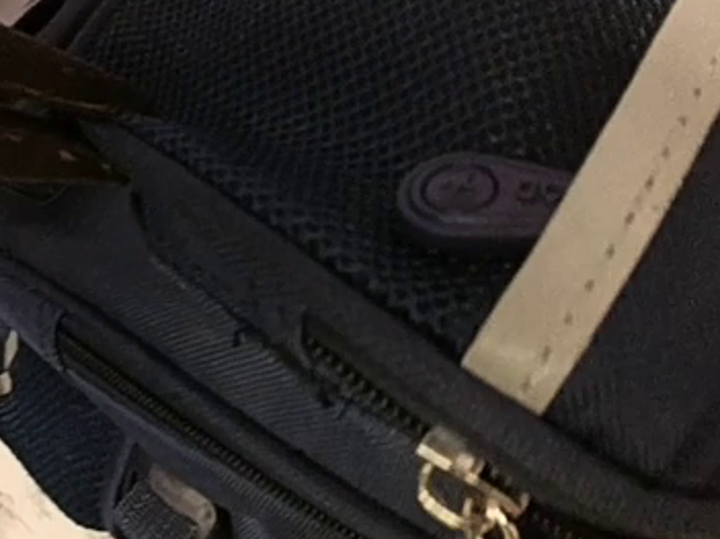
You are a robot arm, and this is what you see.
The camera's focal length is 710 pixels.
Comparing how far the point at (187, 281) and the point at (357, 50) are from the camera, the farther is the point at (187, 281).
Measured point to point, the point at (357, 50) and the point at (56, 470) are sixteen centimetres apart.
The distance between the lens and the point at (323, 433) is eleven centimetres.
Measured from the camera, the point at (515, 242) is seven centimetres away.
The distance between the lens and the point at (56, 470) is nineteen centimetres.
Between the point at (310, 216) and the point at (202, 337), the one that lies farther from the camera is the point at (202, 337).
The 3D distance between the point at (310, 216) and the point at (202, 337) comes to four centimetres.
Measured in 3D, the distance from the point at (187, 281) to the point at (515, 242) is six centimetres.
